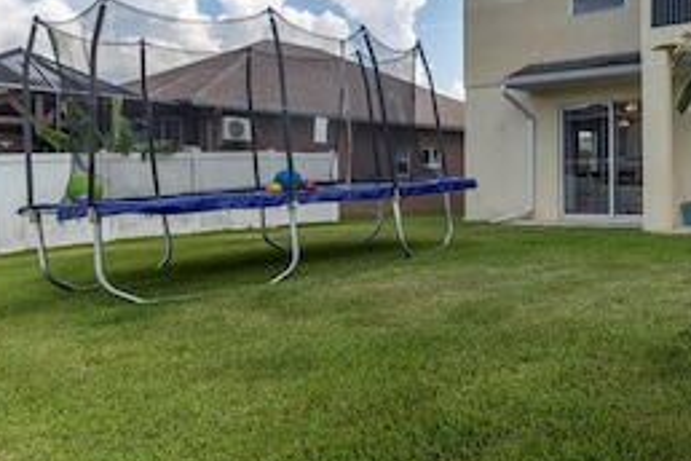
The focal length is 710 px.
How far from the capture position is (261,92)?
36.3ft

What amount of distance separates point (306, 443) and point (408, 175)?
23.4ft

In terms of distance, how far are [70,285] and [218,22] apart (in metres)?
3.13

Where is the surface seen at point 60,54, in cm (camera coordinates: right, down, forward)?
(-268, -176, 791)

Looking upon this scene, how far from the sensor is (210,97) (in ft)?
34.0

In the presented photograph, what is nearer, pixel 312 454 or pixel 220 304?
pixel 312 454

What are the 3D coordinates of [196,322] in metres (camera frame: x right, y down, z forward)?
(-1.06, 0.71, 5.98)

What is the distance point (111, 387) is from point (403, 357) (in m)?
1.65

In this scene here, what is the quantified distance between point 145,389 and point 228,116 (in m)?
6.93

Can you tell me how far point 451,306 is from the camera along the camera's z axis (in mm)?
5618

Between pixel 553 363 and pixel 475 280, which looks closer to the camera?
pixel 553 363

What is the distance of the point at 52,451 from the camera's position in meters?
3.66

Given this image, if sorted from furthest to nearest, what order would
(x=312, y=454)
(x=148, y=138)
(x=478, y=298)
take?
(x=148, y=138) > (x=478, y=298) > (x=312, y=454)

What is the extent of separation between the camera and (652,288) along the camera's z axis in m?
5.57

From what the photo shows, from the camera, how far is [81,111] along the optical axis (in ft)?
28.2

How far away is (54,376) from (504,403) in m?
2.88

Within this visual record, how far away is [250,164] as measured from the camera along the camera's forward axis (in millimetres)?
10607

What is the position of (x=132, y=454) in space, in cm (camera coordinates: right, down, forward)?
(-87, 98, 347)

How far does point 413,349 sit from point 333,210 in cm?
1226

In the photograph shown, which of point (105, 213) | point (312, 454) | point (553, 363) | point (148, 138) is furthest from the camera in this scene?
point (148, 138)

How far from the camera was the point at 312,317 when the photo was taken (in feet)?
18.9

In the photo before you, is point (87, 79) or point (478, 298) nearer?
point (478, 298)

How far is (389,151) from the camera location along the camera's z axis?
8.84 m
